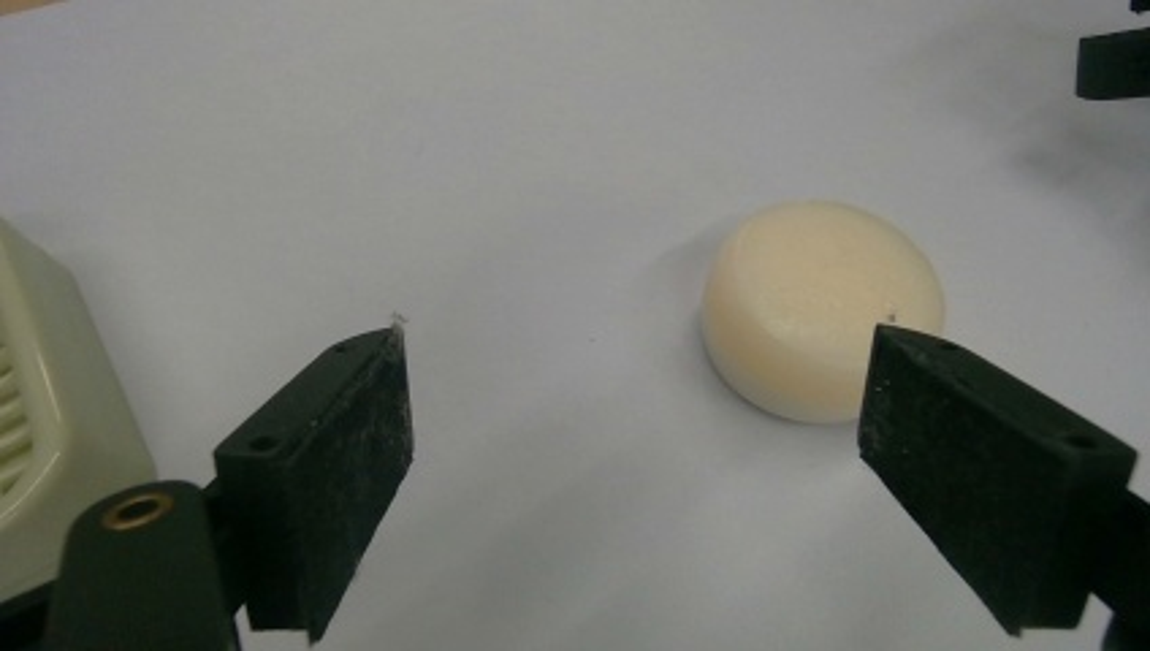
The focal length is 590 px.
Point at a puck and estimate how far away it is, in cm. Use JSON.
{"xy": [823, 310], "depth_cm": 15.7}
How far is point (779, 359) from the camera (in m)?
0.157
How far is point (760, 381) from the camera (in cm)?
16.4
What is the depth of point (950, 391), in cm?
7.7
